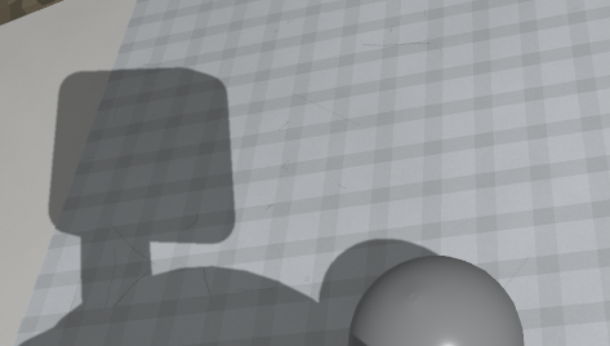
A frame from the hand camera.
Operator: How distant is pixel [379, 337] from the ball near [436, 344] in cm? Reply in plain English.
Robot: 1.1 centimetres
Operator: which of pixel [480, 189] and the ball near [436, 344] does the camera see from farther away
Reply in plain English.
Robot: Pixel [480, 189] sits farther back.
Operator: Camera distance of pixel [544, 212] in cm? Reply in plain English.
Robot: Its depth is about 19.1 centimetres.
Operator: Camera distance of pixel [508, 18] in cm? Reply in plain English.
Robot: The camera is 23.8 centimetres from pixel [508, 18].
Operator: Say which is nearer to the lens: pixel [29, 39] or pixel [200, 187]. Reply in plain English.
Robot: Pixel [200, 187] is closer.
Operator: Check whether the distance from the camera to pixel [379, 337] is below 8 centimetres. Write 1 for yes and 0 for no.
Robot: 0
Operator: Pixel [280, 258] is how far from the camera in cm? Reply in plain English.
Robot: Estimated at 21.0 centimetres.
